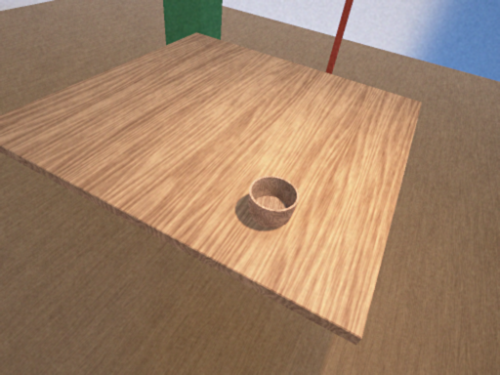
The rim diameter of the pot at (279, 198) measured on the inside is 0.094 metres.
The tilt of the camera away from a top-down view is 47°.
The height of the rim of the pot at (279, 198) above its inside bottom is 0.052 metres.
